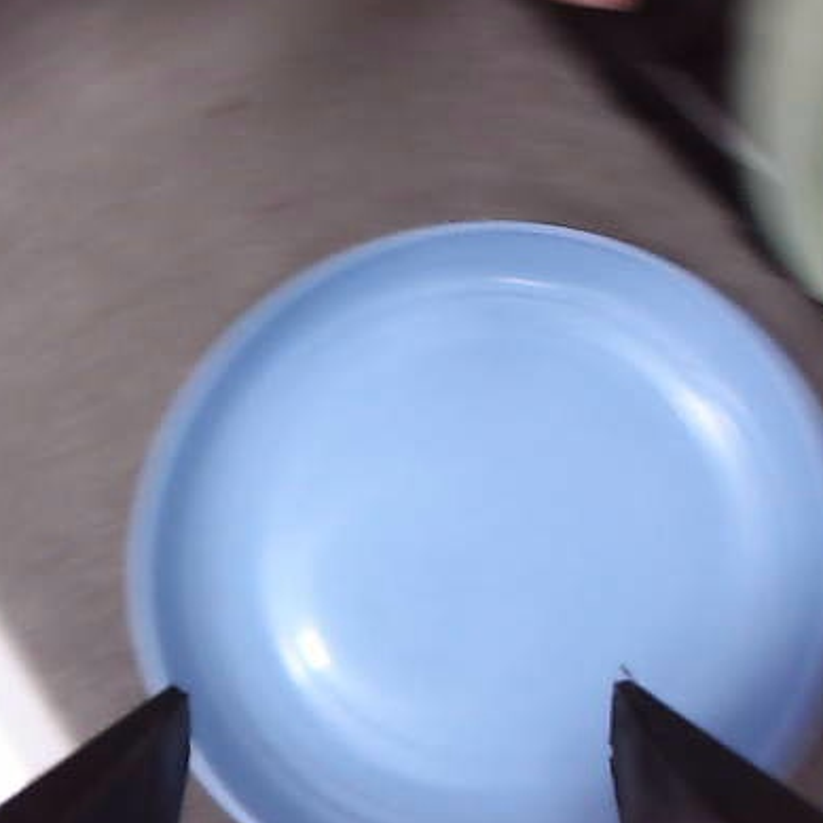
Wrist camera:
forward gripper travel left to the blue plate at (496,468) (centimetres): 17.1
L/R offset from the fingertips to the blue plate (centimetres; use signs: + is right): +3.0
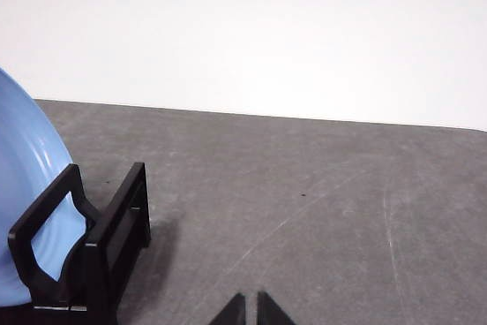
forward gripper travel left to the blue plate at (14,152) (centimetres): 21.5
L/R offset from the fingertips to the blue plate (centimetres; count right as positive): -19.1
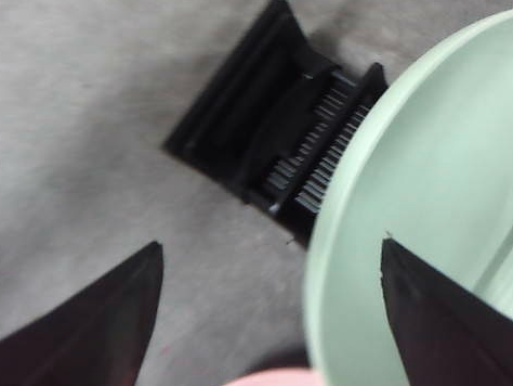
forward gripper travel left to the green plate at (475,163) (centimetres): 11.0
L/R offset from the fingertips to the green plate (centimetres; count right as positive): +9.8
